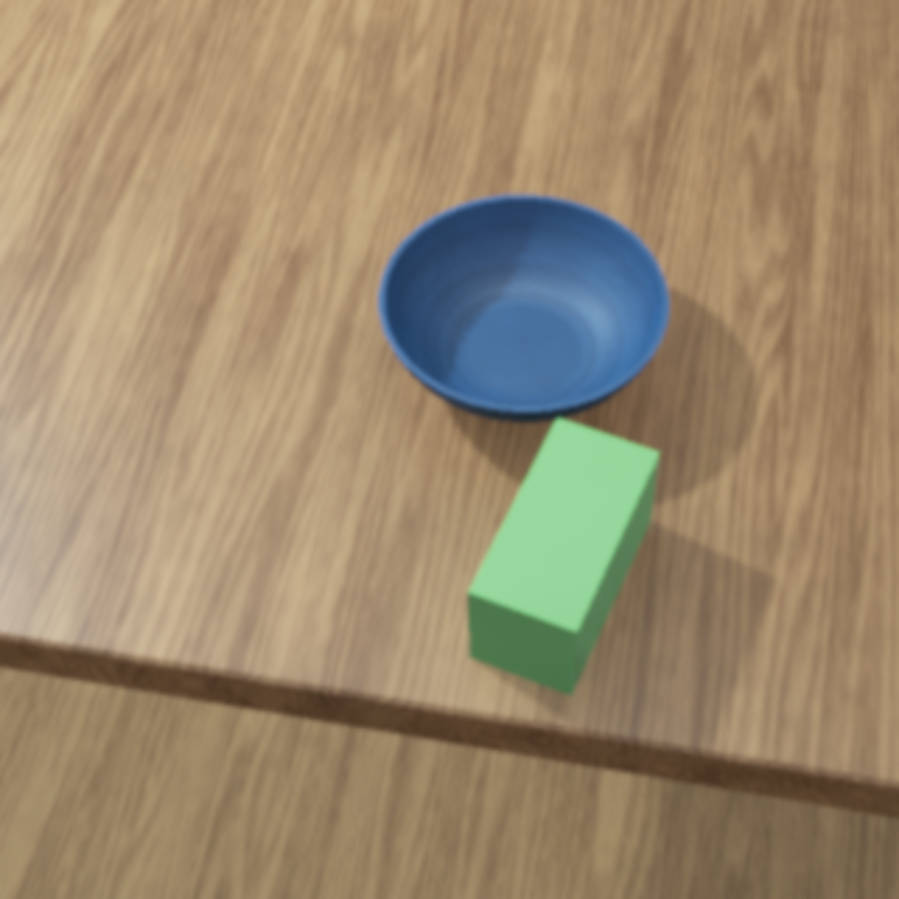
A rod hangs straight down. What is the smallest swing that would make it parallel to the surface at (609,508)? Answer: 90 degrees
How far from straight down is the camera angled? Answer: 37 degrees
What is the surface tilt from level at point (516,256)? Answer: 45 degrees
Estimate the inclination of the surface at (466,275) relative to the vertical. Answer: 48 degrees
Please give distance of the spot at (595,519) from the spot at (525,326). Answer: 16.1 cm
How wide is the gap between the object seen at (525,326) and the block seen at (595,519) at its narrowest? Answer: 1.2 cm
